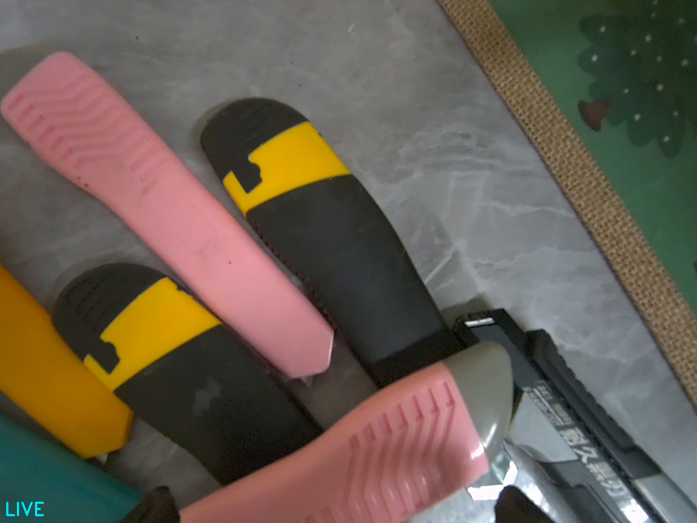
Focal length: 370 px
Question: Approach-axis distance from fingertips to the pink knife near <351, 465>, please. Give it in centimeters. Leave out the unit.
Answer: 1.5

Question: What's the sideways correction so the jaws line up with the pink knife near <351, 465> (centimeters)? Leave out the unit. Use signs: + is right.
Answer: 0.5

